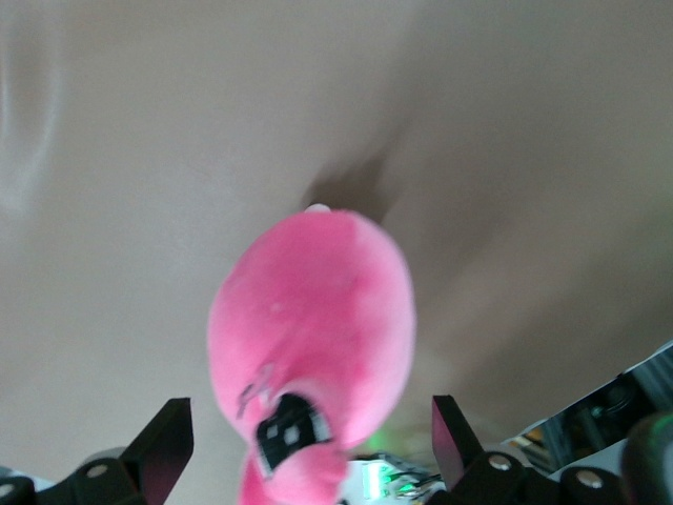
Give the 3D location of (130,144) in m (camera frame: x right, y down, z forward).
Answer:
(-0.310, -0.163, 0.602)

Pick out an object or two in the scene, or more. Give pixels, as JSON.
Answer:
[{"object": "toy", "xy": [317, 317]}]

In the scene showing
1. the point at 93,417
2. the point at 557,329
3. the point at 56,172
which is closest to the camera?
the point at 56,172

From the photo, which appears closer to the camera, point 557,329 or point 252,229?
point 252,229

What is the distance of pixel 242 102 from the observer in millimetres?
558

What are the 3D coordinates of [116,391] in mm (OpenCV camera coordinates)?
(-520, 322, 942)

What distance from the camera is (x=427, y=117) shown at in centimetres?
55.2

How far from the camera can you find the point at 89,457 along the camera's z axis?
44.41 inches

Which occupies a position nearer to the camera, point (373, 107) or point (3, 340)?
point (373, 107)

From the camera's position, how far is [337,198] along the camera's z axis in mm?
631

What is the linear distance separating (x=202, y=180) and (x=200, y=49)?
0.186 meters

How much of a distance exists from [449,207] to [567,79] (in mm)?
224

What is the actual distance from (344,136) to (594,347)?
2.051ft

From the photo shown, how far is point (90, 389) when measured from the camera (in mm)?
945

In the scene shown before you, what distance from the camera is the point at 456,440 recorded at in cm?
11.7

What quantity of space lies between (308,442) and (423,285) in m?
0.502

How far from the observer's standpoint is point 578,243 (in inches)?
25.45

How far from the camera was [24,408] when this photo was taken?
3.309ft
